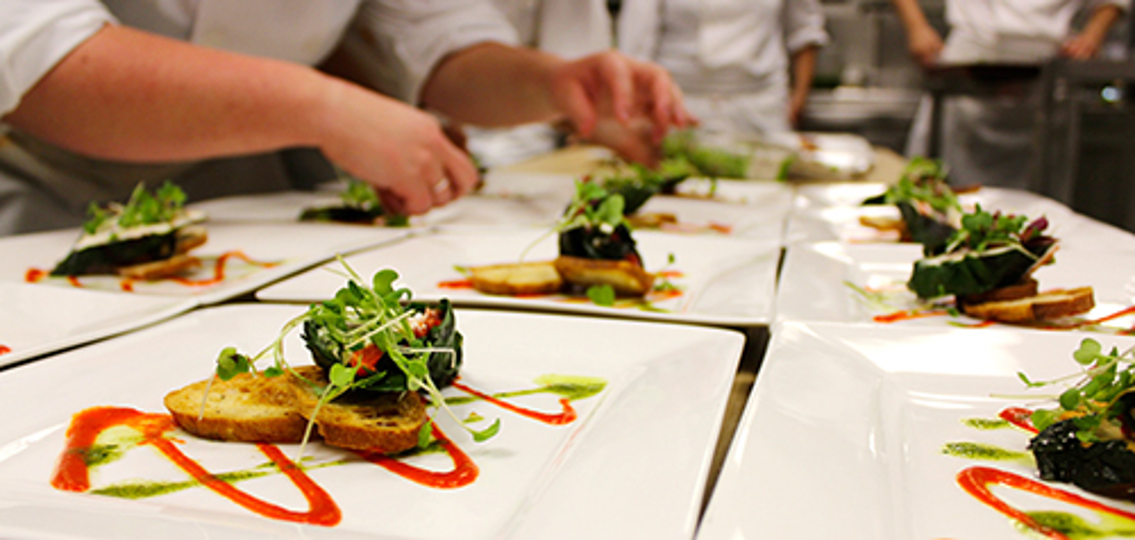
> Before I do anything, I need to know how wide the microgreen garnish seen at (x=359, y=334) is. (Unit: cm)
About 8.7 centimeters, judging by the image.
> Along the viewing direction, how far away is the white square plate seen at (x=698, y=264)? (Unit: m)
0.677 meters or so.
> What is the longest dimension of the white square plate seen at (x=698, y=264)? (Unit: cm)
Approximately 29.4 centimeters.
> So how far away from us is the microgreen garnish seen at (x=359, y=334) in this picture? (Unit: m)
The camera is 0.427 meters from the microgreen garnish seen at (x=359, y=334).
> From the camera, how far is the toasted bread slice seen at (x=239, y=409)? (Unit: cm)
It's about 41.7 centimeters away.
